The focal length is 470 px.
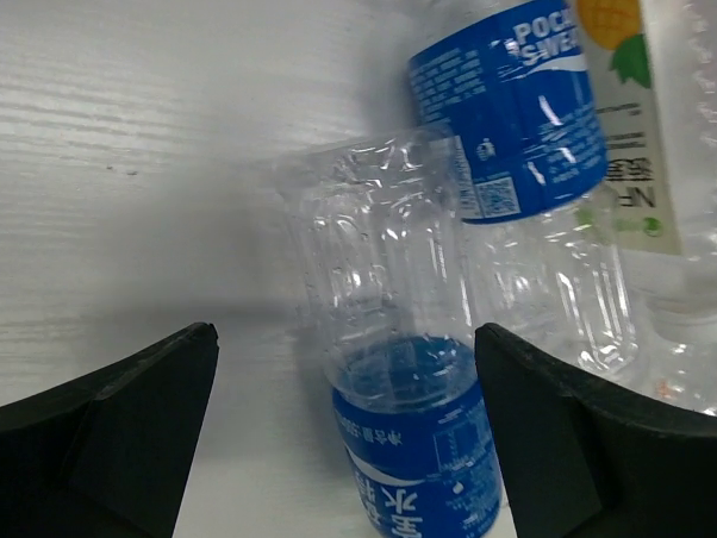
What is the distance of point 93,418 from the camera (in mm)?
83

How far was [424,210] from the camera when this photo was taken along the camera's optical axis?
0.703 feet

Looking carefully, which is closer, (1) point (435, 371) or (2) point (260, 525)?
(1) point (435, 371)

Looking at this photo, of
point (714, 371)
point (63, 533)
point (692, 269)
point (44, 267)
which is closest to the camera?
point (63, 533)

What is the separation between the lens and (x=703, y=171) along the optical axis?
17.2 cm

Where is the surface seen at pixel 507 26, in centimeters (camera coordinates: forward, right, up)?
(15.3, 4.9, 7.9)

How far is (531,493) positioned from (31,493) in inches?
3.77

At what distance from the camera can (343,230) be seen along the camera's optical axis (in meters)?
0.202

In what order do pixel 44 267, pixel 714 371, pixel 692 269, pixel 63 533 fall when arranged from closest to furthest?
1. pixel 63 533
2. pixel 44 267
3. pixel 692 269
4. pixel 714 371

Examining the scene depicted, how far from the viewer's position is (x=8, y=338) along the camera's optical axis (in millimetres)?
163

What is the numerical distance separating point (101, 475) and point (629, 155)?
0.201m

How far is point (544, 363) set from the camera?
0.347 feet

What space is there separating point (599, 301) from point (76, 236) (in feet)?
0.847

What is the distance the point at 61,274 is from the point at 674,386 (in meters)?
0.353

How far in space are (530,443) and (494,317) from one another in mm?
140

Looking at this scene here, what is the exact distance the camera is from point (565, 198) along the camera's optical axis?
16.7 cm

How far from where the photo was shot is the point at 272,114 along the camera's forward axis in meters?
0.184

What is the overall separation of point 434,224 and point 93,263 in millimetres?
141

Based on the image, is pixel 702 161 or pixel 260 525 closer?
pixel 702 161

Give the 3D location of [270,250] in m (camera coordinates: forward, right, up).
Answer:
(0.192, -0.036, 0.007)

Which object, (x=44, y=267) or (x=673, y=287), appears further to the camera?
(x=673, y=287)

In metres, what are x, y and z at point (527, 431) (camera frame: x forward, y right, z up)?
(0.105, 0.039, -0.037)

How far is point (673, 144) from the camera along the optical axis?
6.68 inches
